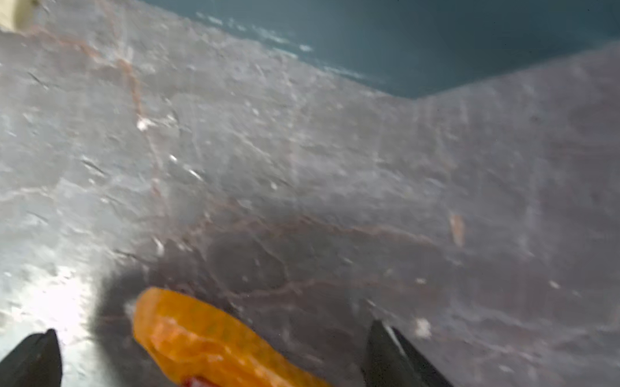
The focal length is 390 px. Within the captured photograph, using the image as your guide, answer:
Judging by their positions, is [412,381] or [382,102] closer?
[412,381]

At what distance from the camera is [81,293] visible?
0.103 m

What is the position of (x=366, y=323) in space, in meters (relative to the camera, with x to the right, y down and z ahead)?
(0.012, 0.030, 0.112)

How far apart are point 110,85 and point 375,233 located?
0.272 ft

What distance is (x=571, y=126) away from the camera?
0.114 metres

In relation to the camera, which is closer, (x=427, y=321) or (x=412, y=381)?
(x=412, y=381)

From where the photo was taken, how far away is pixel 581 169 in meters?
0.115

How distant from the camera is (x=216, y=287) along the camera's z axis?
0.107 meters

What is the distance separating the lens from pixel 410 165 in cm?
11.1

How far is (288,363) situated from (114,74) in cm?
8.7

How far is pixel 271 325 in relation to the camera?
0.358 feet

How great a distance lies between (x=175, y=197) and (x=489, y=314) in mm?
84

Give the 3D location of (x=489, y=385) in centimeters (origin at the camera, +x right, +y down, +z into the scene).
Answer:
(4.1, 4.2, 11.5)

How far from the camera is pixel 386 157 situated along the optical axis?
11.0 cm

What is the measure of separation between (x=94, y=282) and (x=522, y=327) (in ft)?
0.363

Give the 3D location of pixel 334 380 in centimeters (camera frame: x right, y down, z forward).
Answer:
(0.5, 4.4, 11.2)

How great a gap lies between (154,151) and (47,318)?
5.6 cm

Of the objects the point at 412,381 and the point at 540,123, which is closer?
the point at 412,381

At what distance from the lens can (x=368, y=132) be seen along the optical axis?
0.358 feet

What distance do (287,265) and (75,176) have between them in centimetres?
6.5

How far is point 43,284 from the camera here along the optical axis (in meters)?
0.102
